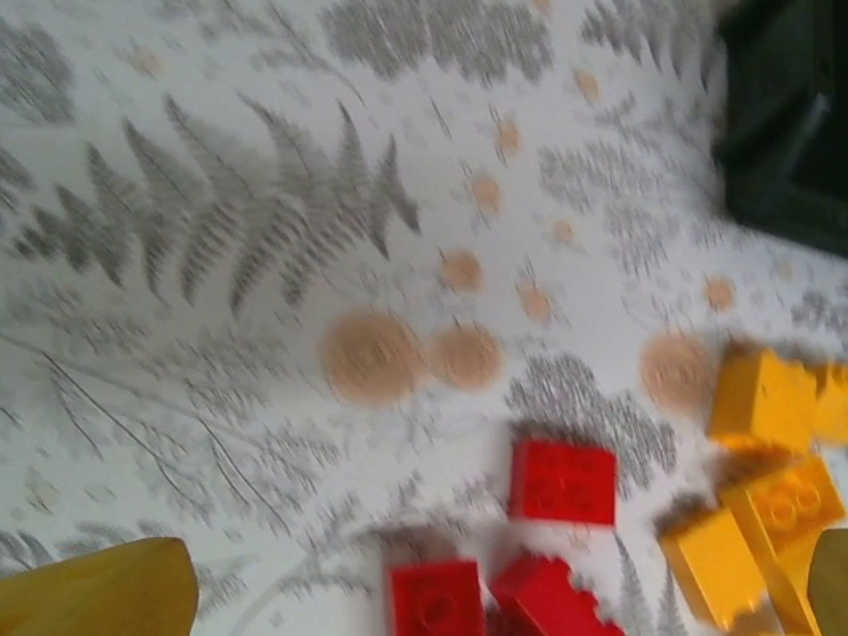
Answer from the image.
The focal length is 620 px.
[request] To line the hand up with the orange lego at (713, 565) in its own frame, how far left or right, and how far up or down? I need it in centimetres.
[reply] The in-plane displacement from the gripper axis to the orange lego at (713, 565) amounts to 9.3 centimetres right and 13.2 centimetres down.
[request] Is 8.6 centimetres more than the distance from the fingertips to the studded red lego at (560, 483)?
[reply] no
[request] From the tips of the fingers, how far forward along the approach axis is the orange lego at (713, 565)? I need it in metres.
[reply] The orange lego at (713, 565): 0.125 metres.
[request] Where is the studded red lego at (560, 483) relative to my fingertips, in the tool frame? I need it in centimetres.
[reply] Shift 2.6 centimetres right, 9.0 centimetres down and 12.8 centimetres forward.
